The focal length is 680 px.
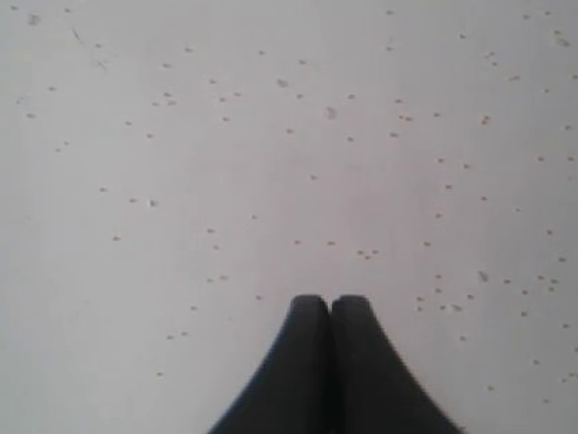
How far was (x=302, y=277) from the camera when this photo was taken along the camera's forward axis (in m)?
0.287

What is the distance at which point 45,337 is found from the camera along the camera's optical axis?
0.967 feet

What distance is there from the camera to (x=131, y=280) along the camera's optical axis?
290 millimetres

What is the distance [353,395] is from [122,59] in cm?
22.8

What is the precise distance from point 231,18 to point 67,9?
6.7cm

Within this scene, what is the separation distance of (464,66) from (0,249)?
0.206 metres

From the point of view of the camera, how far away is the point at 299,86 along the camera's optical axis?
0.279 meters

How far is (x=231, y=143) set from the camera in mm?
283

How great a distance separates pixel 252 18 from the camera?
0.277 m

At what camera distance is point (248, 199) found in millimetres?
285

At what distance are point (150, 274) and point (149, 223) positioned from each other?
0.021m

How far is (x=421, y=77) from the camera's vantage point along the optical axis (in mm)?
276

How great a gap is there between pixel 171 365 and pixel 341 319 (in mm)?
201

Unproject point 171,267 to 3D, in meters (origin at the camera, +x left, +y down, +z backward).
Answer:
(0.049, 0.021, -0.289)

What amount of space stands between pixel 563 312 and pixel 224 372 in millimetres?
142

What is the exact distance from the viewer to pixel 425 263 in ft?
0.931

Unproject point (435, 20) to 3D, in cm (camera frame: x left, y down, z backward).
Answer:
(-6.0, -8.1, -27.4)

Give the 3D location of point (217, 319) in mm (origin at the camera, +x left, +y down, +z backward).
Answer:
(30, 42, -291)
